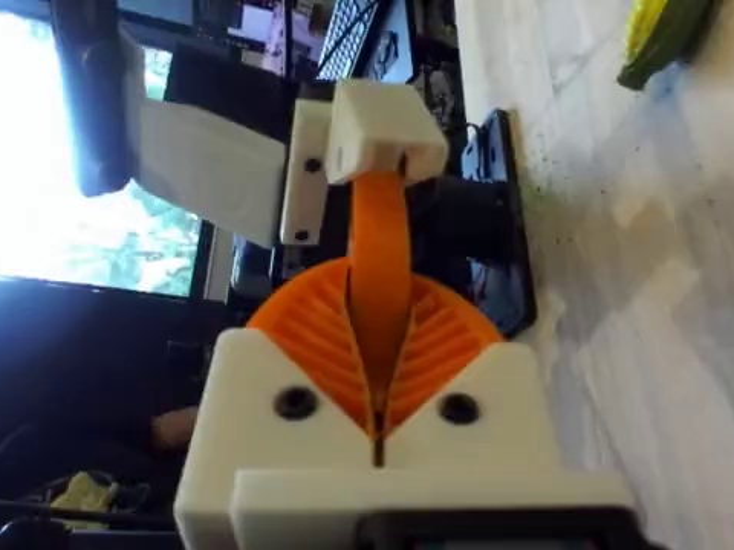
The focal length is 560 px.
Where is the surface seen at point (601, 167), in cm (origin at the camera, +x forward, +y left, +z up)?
(35.3, -14.8, 6.8)

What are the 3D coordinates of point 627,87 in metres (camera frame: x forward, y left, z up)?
(0.308, -0.144, 0.103)

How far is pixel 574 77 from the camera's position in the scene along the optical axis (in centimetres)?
39.9

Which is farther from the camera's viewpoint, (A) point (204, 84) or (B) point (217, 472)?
(A) point (204, 84)

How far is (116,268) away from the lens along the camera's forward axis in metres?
2.557

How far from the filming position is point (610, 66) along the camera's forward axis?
360mm

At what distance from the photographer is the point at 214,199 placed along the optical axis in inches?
11.53

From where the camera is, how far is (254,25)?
7.069ft

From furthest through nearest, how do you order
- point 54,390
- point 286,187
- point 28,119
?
point 28,119, point 54,390, point 286,187

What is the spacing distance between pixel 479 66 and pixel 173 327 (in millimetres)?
1589

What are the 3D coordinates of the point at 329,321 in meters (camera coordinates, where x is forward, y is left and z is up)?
(0.170, 0.011, -0.014)

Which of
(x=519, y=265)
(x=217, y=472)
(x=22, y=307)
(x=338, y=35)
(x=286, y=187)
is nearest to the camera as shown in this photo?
(x=217, y=472)

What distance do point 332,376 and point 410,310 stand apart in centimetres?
3.6

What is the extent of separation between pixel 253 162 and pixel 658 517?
26.1 cm

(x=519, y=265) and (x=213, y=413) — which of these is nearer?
(x=213, y=413)

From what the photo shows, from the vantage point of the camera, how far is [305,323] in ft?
0.550

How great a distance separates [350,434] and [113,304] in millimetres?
1990

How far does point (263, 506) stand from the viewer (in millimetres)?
107

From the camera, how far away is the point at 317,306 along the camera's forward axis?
0.172 meters

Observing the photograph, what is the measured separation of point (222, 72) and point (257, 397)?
0.787ft

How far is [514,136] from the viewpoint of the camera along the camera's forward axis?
47.0 cm

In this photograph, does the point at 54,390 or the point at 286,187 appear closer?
the point at 286,187

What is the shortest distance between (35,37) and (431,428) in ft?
11.284
